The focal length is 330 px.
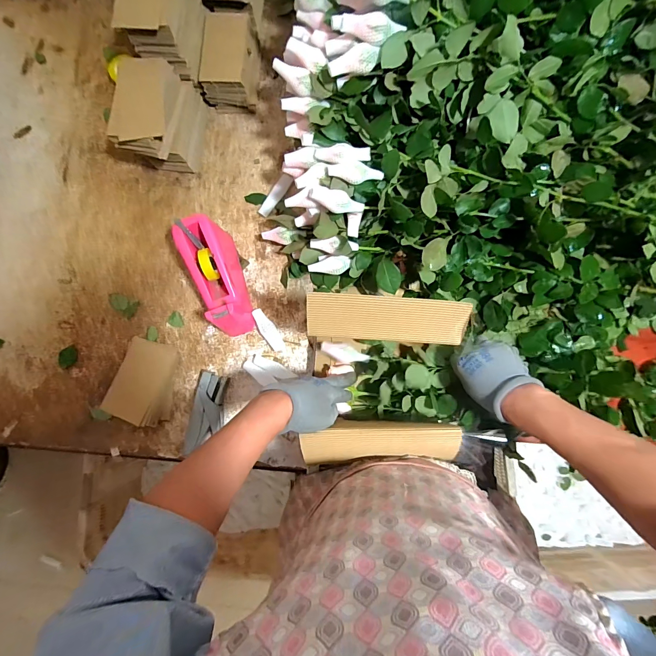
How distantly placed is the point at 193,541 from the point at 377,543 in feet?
0.586

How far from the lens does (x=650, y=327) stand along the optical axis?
0.604 m

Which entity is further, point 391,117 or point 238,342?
point 238,342

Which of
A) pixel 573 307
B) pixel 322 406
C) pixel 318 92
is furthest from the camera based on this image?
pixel 573 307

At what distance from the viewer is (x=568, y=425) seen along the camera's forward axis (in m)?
0.386

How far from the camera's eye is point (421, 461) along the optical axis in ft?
1.454

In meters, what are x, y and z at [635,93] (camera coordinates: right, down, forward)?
(0.435, -0.332, 0.473)

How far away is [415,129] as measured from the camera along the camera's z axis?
501mm

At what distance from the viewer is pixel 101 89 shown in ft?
2.339

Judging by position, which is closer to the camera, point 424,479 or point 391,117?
point 424,479

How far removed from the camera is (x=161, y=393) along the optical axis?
0.611 meters

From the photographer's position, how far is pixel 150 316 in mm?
643

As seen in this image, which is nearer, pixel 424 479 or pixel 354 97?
pixel 424 479

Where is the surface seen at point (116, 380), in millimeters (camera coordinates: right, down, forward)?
(-375, 94, 593)

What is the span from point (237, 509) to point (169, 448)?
2.359 ft

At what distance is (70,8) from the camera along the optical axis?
0.736 meters

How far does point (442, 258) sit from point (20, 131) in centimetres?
89.8

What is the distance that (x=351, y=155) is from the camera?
504 millimetres

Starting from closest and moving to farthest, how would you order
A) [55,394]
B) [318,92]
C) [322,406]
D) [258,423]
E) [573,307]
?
[258,423] → [322,406] → [318,92] → [573,307] → [55,394]

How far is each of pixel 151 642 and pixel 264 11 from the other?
999mm

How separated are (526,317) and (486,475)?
0.960ft

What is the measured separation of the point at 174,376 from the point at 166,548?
0.376 metres

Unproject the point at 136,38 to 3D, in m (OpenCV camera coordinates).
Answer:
(-0.315, -0.477, 0.549)
